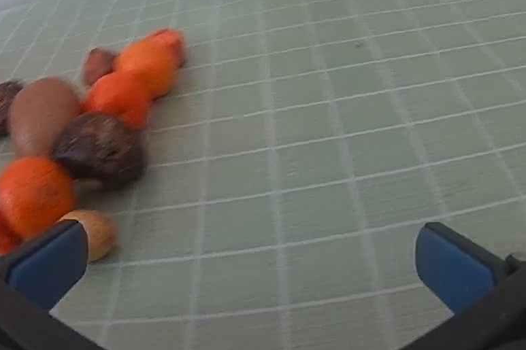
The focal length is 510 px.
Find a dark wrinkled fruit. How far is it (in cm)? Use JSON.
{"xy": [101, 149], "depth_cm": 24.3}
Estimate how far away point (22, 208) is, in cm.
21.9
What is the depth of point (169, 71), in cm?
31.8
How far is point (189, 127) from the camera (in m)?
0.300
